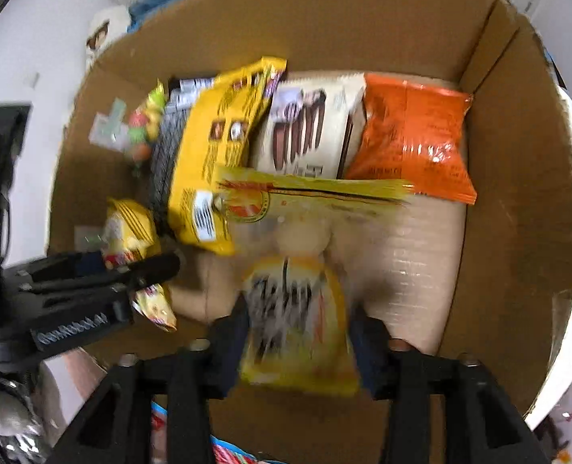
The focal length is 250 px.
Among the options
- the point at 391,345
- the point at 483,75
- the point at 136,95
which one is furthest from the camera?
the point at 136,95

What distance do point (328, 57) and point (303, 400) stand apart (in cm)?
26.6

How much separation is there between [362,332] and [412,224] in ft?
0.378

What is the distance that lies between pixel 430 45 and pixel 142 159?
10.96 inches

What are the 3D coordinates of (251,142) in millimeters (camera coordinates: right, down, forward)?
(-29, -74, 193)

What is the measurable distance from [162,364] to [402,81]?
0.227 metres

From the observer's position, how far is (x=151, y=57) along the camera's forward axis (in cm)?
17.2

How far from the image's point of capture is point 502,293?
0.099 metres

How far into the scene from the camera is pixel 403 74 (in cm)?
17.0

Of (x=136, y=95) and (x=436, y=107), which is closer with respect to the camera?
(x=436, y=107)

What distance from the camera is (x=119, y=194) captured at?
241 millimetres

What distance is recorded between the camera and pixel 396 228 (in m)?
0.173

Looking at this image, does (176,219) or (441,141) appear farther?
(176,219)

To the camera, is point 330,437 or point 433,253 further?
point 433,253

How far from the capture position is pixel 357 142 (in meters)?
0.172

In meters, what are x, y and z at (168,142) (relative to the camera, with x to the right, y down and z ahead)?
(-0.109, -0.083, 0.200)

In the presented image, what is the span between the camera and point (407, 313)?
17.0 cm

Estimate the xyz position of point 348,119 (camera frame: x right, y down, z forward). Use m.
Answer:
(0.043, -0.079, 0.156)

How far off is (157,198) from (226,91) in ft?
0.373

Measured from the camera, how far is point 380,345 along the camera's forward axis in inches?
3.01

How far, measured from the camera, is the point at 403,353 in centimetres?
6.9

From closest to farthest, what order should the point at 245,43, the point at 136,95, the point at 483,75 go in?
1. the point at 483,75
2. the point at 245,43
3. the point at 136,95

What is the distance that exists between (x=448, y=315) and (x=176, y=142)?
0.275 m
